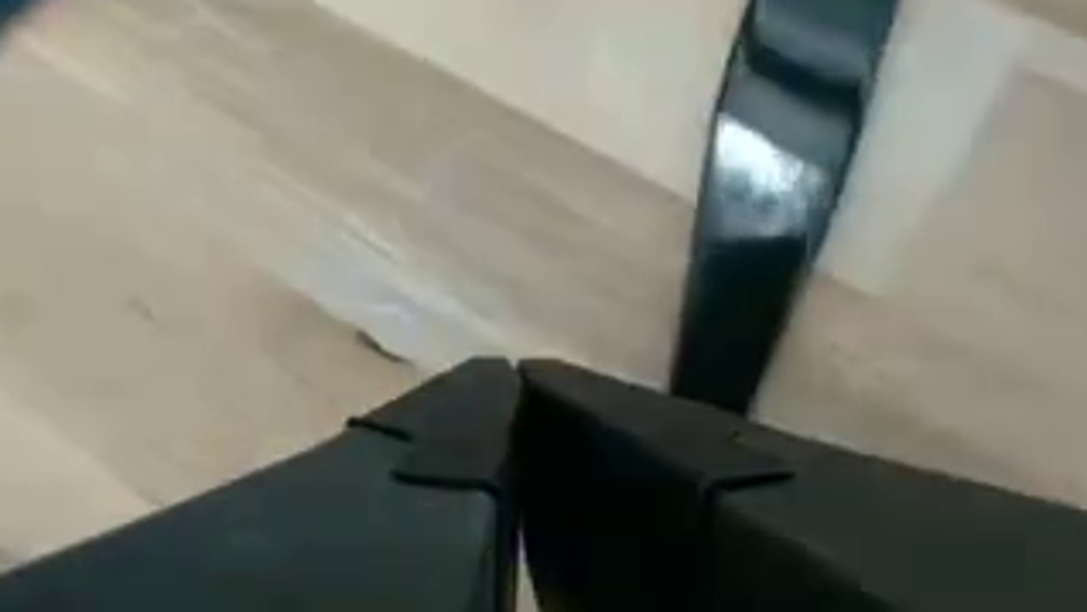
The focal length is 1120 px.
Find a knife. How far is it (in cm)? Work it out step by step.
Pixel: (804, 121)
Opposite edges: (741, 29), (875, 70)
Apparent size = sqrt((875 - 741)**2 + (70 - 29)**2) = 140 px
Actual size ~ 2.2 cm
Distance from the camera = focal length * actual size / apparent size = 1120 * 2.2 / 140 = 17.6 cm
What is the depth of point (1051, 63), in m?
0.18
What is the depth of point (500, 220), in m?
0.20
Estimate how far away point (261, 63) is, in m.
0.21
